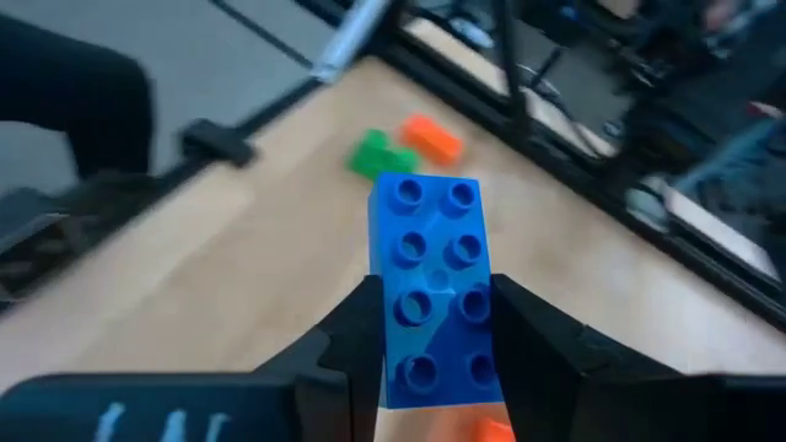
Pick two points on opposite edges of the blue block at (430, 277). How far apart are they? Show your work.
Physical span ≈ 5.8 cm
Edges: (422, 176), (442, 404)
Span in pixels = √((442 - 422)² + (404 - 176)²) = 229 px
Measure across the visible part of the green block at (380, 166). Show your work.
Physical span ≈ 3.5 cm
Edges: (374, 178), (393, 145)
Span in pixels = √((393 - 374)² + (178 - 145)²) = 38 px
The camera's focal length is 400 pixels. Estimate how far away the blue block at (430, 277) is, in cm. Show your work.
Distance = focal length × physical span / span in pixels = 400 × 5.8 / 229 = 10.1 cm
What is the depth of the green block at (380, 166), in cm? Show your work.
Distance = focal length × physical span / span in pixels = 400 × 3.5 / 38 = 36.8 cm
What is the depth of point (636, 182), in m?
0.483
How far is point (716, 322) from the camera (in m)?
0.456
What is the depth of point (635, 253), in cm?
47.4
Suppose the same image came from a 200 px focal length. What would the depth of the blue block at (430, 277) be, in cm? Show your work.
Distance = focal length × physical span / span in pixels = 200 × 5.8 / 229 = 5.1 cm
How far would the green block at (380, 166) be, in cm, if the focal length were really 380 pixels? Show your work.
Distance = focal length × physical span / span in pixels = 380 × 3.5 / 38 = 35.0 cm
